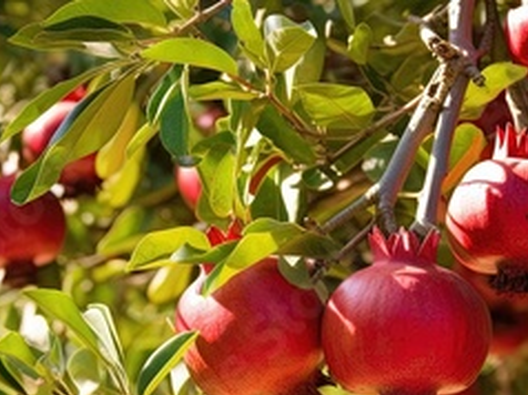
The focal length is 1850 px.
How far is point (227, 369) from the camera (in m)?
0.945
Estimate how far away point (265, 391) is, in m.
0.949
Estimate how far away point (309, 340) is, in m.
0.945
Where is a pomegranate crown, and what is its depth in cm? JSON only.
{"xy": [404, 247], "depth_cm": 91.3}
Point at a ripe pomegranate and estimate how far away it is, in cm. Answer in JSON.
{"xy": [404, 331], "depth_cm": 89.6}
